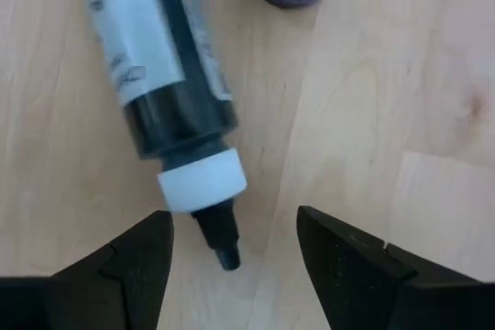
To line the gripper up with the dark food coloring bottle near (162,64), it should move 0.02 m to the left and 0.05 m up.
